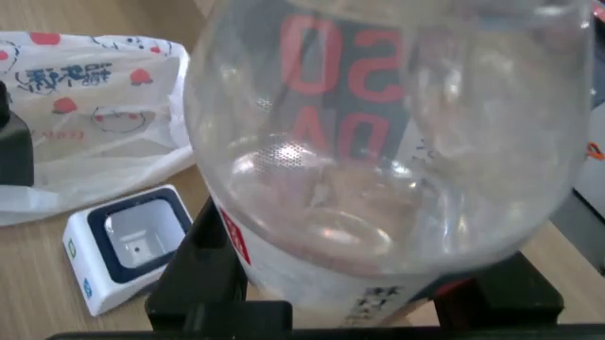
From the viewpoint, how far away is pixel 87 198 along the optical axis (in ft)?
1.132

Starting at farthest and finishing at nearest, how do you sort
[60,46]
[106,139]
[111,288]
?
[106,139]
[60,46]
[111,288]

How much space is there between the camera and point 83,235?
0.297 m

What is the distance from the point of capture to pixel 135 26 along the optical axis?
0.630m

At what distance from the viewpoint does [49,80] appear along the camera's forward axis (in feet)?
1.263

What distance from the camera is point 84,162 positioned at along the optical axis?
395mm

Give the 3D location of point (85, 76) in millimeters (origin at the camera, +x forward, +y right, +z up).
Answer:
(407, -287, 124)

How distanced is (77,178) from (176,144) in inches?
5.41

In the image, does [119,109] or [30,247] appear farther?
[119,109]

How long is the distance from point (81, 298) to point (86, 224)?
78 mm

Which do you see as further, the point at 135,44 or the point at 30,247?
the point at 135,44

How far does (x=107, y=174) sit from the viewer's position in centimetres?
39.1

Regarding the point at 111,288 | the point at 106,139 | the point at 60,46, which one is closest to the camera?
the point at 111,288

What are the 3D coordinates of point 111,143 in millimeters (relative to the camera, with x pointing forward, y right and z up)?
(433, -269, 36)

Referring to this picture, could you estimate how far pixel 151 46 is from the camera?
0.426 m

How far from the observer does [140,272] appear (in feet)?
0.986

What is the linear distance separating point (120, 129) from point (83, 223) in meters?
0.197

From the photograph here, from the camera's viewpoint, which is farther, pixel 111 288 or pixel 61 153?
pixel 61 153

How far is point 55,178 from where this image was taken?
1.195 feet

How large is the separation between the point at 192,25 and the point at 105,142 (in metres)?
0.466

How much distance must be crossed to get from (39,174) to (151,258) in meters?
0.182

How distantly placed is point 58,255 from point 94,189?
77 millimetres

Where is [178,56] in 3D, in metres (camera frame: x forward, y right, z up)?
(0.447, -0.179, 0.165)
